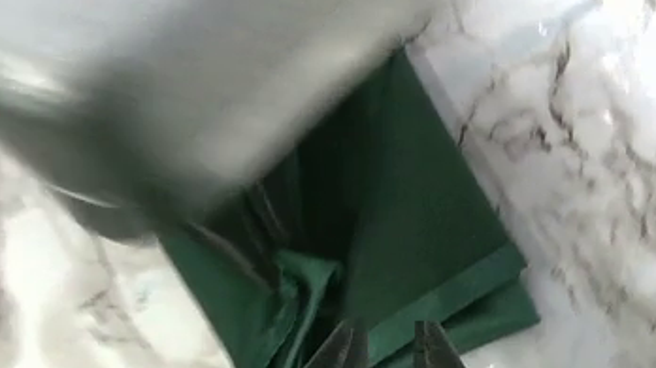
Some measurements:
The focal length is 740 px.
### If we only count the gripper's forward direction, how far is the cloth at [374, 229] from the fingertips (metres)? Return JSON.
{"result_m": 0.05}

